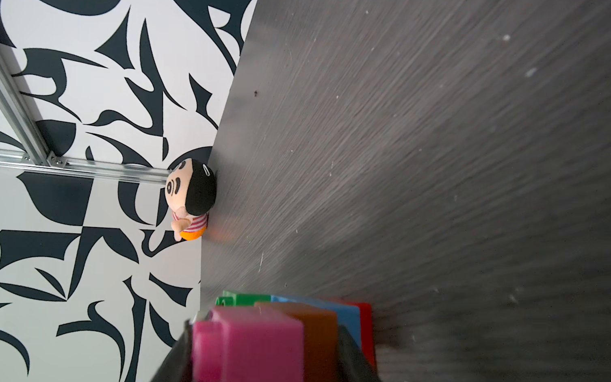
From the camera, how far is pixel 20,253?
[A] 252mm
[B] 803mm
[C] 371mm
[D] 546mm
D
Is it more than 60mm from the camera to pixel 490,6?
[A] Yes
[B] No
A
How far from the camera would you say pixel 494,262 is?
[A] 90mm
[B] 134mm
A
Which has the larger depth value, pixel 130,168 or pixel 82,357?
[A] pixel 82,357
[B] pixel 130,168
B
